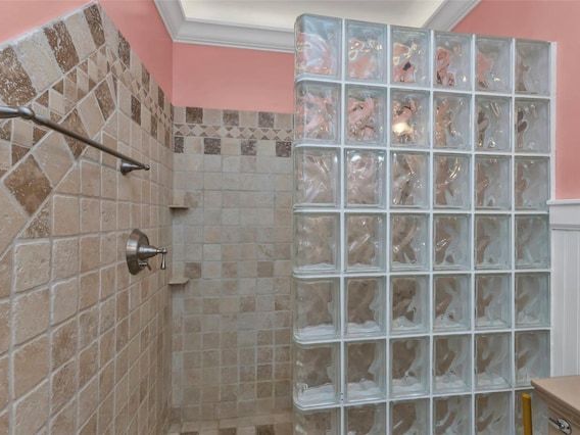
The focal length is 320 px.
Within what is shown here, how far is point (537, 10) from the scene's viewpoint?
1.13m

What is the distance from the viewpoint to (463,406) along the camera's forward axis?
1.08m

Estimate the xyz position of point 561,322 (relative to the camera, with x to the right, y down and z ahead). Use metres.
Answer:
(0.93, 0.36, 1.06)

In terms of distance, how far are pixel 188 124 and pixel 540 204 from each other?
1.73m

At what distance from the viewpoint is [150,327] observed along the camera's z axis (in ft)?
4.71

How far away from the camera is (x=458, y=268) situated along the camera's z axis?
1060mm

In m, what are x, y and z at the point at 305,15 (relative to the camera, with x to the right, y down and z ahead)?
(0.05, -0.61, 0.97)

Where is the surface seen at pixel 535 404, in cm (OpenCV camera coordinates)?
(87, 66, 110)

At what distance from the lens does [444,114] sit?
1073mm

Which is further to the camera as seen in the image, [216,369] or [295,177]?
[216,369]

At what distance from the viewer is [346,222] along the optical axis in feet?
3.31

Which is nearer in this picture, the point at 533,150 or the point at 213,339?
the point at 533,150

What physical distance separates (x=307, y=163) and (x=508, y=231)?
2.44ft

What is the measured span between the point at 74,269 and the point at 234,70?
1.48 metres

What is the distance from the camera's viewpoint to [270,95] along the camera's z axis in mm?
1937

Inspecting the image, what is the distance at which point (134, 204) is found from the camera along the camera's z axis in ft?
4.06

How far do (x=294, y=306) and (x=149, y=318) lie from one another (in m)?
0.76

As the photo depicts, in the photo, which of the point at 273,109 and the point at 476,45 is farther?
the point at 273,109

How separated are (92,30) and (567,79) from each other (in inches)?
58.9

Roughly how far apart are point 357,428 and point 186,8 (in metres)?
2.09

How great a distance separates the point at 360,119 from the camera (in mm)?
1030
